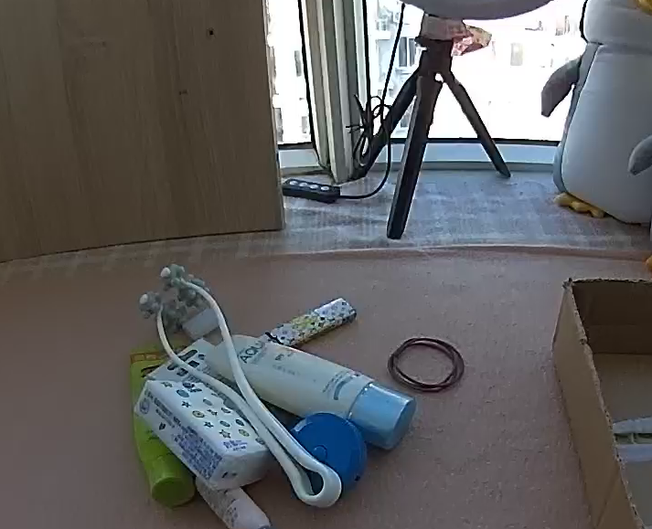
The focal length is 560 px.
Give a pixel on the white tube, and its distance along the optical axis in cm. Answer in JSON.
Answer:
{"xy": [309, 380], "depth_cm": 34.7}

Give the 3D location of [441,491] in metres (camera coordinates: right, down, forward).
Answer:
(0.067, 0.130, 0.303)

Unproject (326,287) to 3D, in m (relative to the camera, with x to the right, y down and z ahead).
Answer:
(0.000, 0.019, 0.482)

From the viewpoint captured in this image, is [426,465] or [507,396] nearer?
[426,465]

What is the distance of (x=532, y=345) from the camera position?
0.397 meters

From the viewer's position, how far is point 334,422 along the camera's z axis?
31.9cm

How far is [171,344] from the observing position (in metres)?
0.441

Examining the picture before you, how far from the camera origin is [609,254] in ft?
1.612

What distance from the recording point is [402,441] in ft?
1.106

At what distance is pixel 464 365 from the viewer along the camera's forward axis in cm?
38.8

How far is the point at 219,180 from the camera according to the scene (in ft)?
1.829

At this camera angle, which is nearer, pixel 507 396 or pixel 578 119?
pixel 507 396

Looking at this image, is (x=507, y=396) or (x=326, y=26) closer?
(x=507, y=396)

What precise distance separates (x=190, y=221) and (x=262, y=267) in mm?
113

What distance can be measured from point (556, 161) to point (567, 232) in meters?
0.105

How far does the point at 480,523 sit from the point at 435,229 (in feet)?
1.056

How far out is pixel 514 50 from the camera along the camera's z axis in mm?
612

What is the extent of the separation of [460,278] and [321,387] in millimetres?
190
